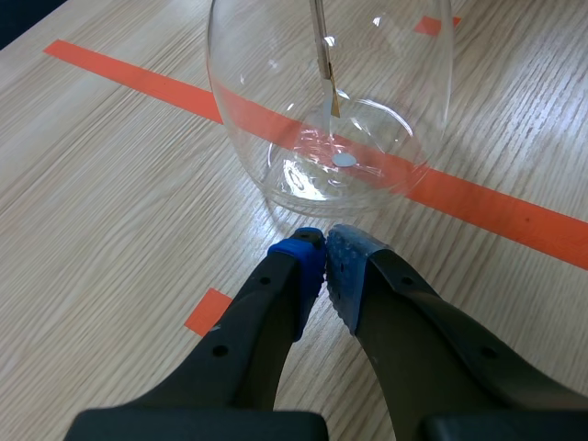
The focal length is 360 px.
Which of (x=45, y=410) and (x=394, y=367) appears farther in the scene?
(x=45, y=410)

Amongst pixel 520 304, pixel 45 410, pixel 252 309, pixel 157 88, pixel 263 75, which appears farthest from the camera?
pixel 157 88

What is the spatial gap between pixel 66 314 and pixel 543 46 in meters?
0.281

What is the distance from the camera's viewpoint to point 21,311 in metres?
0.182

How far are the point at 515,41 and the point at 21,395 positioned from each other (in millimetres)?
303

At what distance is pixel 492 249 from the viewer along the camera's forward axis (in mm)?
142

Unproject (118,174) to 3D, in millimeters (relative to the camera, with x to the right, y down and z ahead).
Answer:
(-109, -33, 218)

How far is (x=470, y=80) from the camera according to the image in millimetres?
190

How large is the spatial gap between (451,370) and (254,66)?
226mm

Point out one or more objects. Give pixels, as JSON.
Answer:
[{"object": "flask", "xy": [331, 102]}]

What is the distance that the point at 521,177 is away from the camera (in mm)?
155

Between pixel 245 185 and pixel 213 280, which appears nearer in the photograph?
pixel 213 280

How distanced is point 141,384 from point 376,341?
10.4 cm

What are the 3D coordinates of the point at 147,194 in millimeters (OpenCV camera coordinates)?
(-84, -19, 203)

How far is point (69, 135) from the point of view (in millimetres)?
251

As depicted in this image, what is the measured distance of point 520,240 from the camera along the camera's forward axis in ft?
0.464

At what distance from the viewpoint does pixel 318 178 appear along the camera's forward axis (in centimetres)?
18.0

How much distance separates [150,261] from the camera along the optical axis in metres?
0.179
